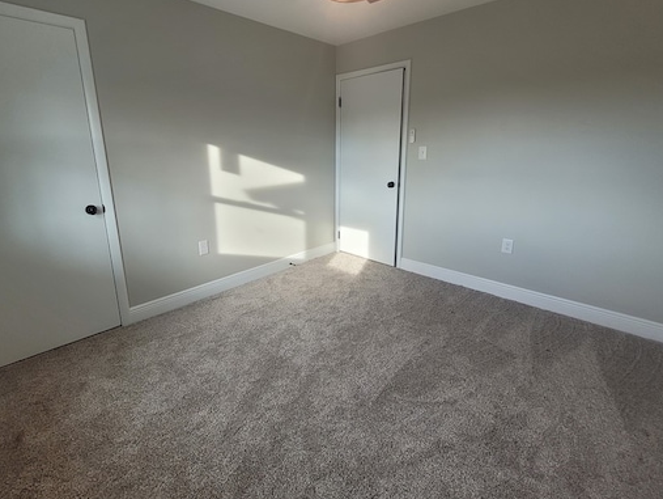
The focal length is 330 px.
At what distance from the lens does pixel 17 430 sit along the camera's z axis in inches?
61.1

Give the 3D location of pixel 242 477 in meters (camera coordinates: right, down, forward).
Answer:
(-0.36, 0.90, 1.38)

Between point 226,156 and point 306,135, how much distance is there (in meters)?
0.96

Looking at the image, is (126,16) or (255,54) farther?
(255,54)

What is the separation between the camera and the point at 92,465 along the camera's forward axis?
55.2 inches

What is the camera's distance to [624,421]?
66.0 inches

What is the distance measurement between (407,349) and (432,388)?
350 millimetres

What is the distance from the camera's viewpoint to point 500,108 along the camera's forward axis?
254 centimetres

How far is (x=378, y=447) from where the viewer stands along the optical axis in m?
1.52

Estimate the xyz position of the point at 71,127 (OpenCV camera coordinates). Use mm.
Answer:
(-1597, -749, 1893)

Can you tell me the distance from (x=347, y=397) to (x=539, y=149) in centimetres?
220

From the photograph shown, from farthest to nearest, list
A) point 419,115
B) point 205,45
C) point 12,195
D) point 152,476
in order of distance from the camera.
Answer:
point 419,115
point 205,45
point 12,195
point 152,476

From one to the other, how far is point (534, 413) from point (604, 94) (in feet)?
6.56

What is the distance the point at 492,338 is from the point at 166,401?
2.02 meters

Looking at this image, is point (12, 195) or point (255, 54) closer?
point (12, 195)

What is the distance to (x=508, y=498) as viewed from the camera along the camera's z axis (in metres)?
1.33

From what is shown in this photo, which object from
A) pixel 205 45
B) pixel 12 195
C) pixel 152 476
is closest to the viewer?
pixel 152 476

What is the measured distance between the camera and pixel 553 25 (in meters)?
2.19

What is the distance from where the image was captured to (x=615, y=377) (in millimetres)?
1953

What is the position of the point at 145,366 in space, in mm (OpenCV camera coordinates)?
(-1125, 691, 1992)

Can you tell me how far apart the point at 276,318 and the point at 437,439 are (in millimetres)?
1351

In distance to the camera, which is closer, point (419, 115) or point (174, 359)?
point (174, 359)

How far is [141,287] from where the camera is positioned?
7.98 ft
